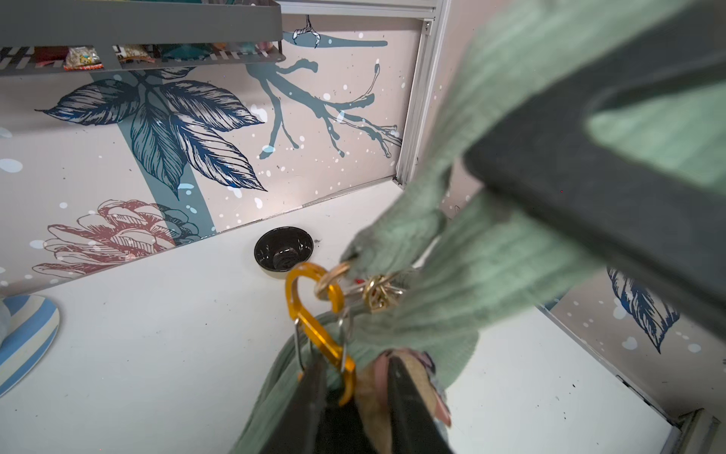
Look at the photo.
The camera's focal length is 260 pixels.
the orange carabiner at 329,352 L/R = left
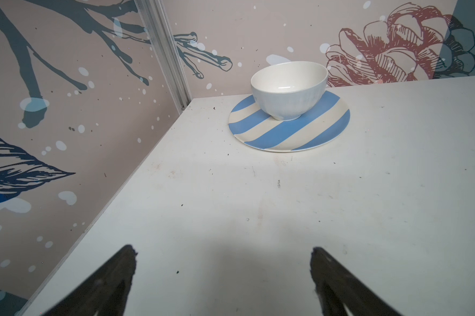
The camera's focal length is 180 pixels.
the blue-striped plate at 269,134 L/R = right
